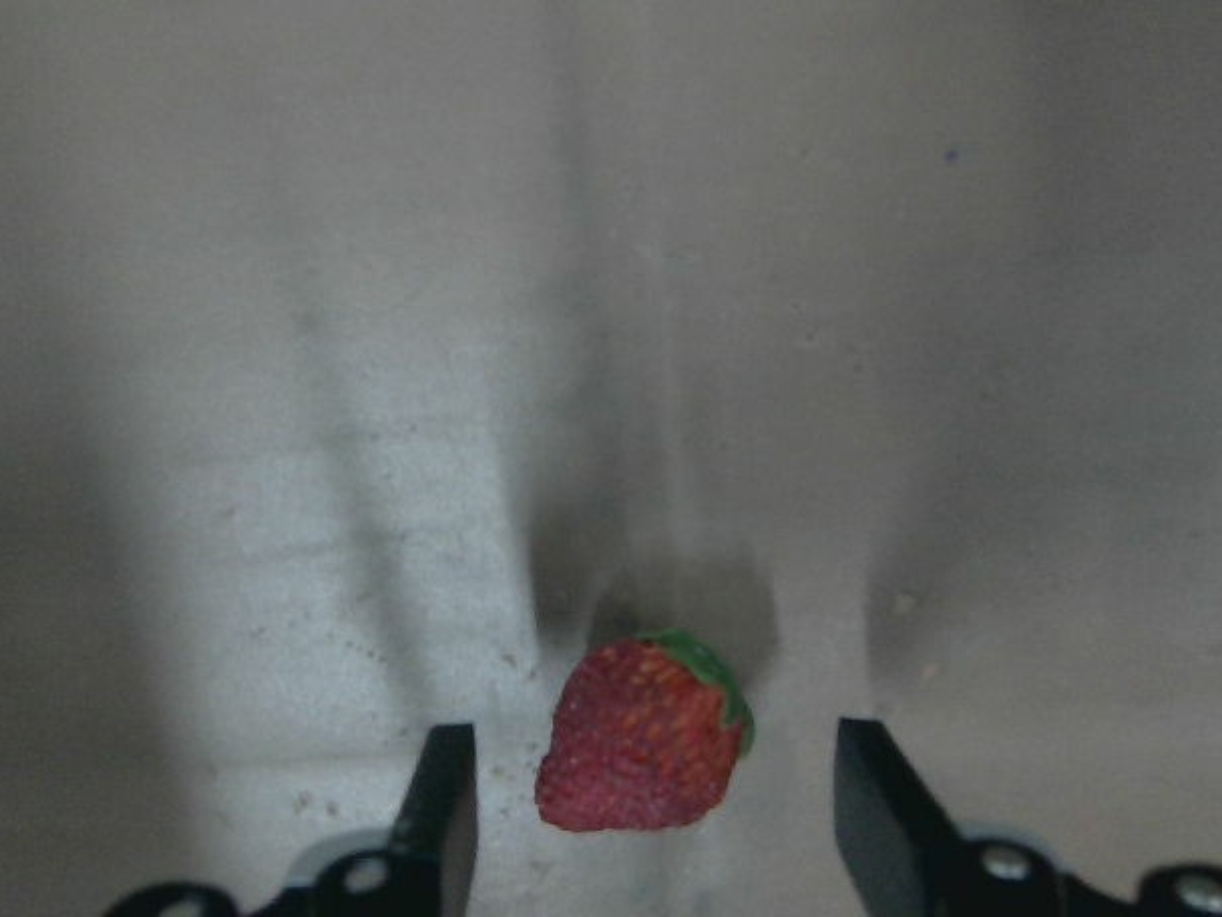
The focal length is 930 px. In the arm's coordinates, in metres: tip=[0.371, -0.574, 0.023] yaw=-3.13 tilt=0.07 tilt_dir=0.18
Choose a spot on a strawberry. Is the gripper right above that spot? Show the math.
Strawberry: at (654, 726)
Spot straight below the gripper: (654, 773)
Offset right in the image ≈ 0.000 m
Offset up in the image ≈ 0.009 m
Image right, in the arm's axes = (cos(yaw), sin(yaw)) = (cos(-3.13), sin(-3.13)) = (-1.000, -0.012)
Image up, in the arm's axes = (-sin(yaw), cos(yaw)) = (0.012, -1.000)
Move = offset right · image right + offset up · image up = 0.000 · (-1.000, -0.012) + 0.009 · (0.012, -1.000) = (0.000, -0.009) m
Goal = tip + move = (0.371, -0.574) + (0.000, -0.009) = (0.371, -0.583) m
Distance to move = √(0.000² + (-0.009)²) = 0.009 m
Lined up (within 0.02 m)? 0.009 < 0.02, so yes
